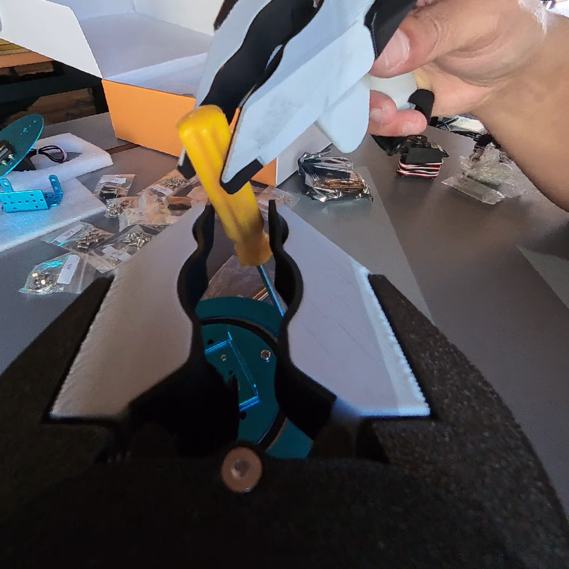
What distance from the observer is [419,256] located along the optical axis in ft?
1.13

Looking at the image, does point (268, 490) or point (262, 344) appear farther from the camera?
point (262, 344)

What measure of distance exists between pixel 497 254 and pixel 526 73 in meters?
0.19

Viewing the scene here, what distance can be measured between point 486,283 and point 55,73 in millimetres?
1318

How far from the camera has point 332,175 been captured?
16.13 inches

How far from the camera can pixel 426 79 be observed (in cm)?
20.5

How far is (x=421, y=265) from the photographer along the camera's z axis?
336 mm

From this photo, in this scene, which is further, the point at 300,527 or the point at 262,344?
the point at 262,344

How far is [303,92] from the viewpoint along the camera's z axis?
0.11 meters

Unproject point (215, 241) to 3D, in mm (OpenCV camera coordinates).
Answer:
(-67, -43, 338)

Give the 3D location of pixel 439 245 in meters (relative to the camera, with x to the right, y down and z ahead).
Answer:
(0.147, -0.041, 0.359)

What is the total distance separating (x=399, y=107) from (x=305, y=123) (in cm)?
11.7

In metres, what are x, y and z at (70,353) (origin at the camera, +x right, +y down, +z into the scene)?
(-0.044, 0.014, 0.071)

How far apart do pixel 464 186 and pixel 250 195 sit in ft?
1.27

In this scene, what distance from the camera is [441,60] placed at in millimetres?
180

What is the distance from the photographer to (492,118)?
25.5cm

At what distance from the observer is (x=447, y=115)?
0.22m

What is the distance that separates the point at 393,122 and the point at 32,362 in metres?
0.19

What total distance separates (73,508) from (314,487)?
0.106 ft

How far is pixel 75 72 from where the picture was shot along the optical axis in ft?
3.31
